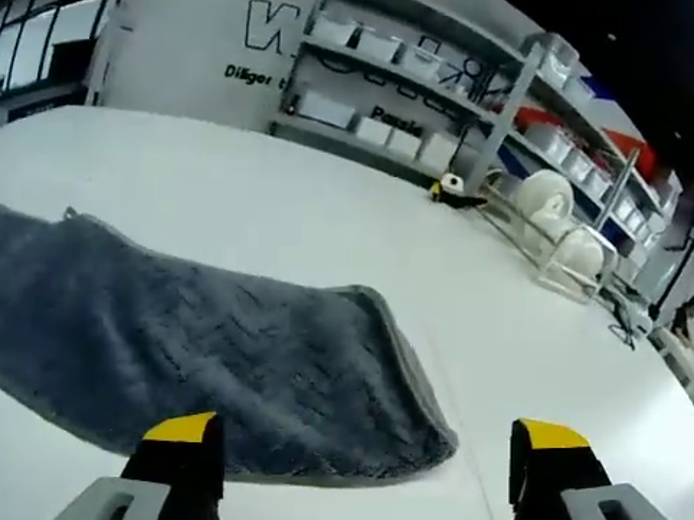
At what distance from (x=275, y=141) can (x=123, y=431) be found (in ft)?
2.726

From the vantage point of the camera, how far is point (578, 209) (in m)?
2.676

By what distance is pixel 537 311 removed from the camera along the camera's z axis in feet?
1.510

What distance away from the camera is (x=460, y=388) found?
9.43 inches

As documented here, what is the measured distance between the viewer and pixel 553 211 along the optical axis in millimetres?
668

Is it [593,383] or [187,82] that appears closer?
[593,383]

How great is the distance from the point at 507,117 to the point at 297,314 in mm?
2169

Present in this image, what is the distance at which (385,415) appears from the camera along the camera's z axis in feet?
0.584

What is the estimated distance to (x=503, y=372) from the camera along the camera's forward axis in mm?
279

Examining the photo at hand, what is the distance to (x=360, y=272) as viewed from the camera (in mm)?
346

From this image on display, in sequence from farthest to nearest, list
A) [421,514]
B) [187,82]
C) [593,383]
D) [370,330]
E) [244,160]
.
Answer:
[187,82], [244,160], [593,383], [370,330], [421,514]

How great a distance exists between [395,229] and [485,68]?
2.591 metres

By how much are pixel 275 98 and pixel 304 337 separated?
2482mm

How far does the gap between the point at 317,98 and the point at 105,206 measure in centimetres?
201.4

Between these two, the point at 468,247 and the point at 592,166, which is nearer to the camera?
the point at 468,247

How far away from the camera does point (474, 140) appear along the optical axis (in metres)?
2.413

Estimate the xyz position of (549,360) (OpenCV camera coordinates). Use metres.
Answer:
(0.276, 0.133, 0.333)

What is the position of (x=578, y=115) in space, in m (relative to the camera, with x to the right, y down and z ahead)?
(1.951, -1.298, 1.841)

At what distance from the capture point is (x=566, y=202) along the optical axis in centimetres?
70.1

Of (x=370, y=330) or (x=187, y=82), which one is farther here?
(x=187, y=82)

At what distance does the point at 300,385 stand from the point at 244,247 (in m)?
0.175

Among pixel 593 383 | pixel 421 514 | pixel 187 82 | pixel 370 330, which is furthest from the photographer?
pixel 187 82

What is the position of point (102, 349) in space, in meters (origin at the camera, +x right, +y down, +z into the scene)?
(-0.149, 0.050, 0.134)
